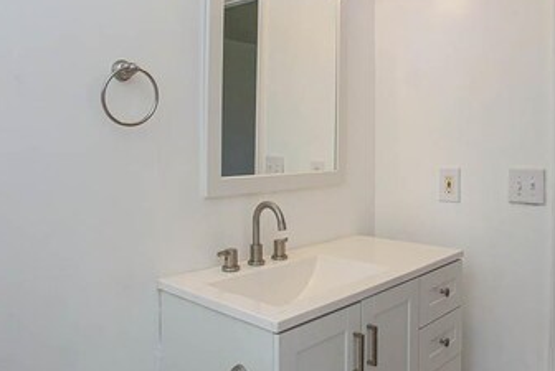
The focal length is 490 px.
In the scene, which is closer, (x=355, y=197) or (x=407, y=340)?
(x=407, y=340)

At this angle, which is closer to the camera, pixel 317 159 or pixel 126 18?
pixel 126 18

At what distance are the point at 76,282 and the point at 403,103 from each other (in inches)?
54.9

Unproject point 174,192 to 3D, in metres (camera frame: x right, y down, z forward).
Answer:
(-0.29, 0.01, 1.45)

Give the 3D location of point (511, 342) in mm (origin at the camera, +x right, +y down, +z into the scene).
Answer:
(867, 576, 1787)

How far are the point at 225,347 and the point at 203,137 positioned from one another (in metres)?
0.60

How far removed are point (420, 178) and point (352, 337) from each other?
3.00 ft

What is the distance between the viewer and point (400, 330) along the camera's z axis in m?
1.46

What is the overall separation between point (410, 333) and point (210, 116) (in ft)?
2.94

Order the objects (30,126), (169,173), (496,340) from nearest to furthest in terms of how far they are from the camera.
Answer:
1. (30,126)
2. (169,173)
3. (496,340)

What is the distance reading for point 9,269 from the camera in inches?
46.4

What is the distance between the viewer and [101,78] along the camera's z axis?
129 cm

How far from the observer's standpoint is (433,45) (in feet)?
6.25

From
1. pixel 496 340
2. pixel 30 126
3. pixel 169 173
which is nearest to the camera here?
pixel 30 126

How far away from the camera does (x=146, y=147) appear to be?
1.38m

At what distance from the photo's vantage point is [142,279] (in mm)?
1406

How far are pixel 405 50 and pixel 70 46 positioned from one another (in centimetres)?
132

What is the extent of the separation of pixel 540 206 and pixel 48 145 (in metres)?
1.54

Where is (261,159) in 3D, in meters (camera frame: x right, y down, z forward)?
(-0.05, -0.09, 1.69)

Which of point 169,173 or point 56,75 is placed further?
point 169,173

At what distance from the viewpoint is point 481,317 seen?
1860 mm

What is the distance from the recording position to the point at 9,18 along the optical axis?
1.14 meters

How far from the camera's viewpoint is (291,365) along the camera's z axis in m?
1.14
